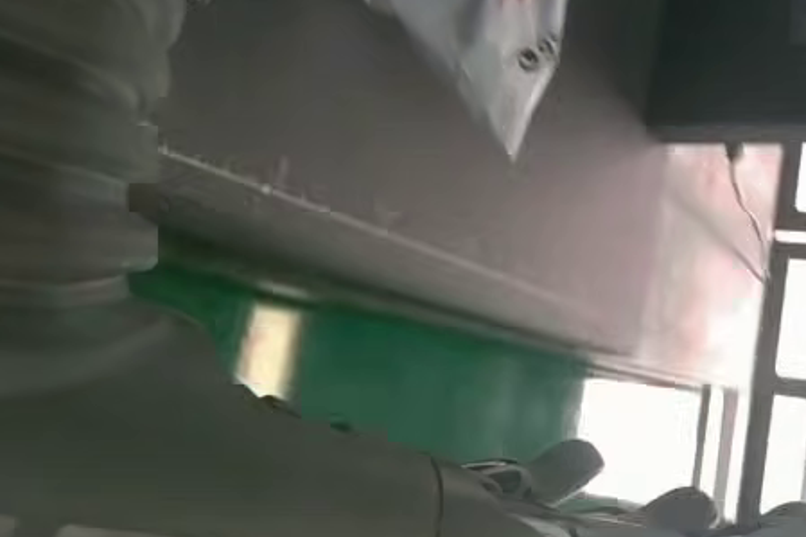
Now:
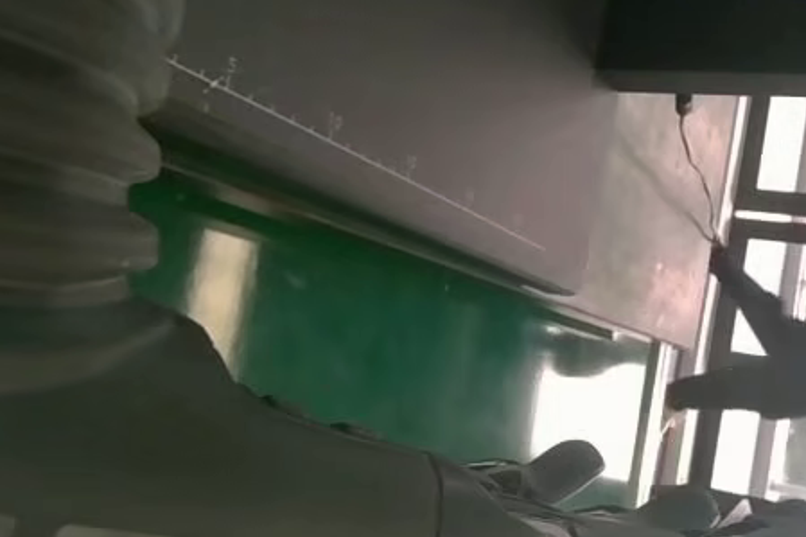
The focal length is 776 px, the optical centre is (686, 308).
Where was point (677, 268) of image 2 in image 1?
[729, 313]
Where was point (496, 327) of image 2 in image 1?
[547, 386]
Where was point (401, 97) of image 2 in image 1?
[451, 177]
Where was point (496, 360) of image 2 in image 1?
[548, 420]
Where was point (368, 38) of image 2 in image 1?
[417, 121]
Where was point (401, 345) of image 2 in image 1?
[454, 416]
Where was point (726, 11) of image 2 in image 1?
[777, 59]
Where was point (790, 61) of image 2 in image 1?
out of view
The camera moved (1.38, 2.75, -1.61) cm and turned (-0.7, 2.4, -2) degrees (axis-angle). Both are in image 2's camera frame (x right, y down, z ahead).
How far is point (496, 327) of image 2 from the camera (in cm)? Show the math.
In image 1: (547, 386)
Lens distortion: small
Without the rotation = (547, 386) rotated by (0.7, -2.4, 2) degrees = (511, 372)
Disparity in y = 372 − 327 = 45 px
Pixels from centre = 372 − 308 = 64 px
Depth = (focal length × move down − pixels from centre × move ahead) / disparity = (776 × 2.75 − 64 × (-1.61)) / 45 = (2134 − (-103.04)) / 45 = 2237.04 / 45 = 49.7 cm
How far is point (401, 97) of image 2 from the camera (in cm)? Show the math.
In image 1: (451, 177)
Lens distortion: small
Without the rotation = (451, 177) rotated by (0.7, -2.4, 2) degrees = (419, 157)
Disparity in y = 157 − 97 = 60 px
Pixels from centre = 157 − 308 = -151 px
Depth = (focal length × move down − pixels from centre × move ahead) / disparity = (776 × 2.75 − (-151) × (-1.61)) / 60 = (2134 − 243.11) / 60 = 1890.89 / 60 = 31.5 cm
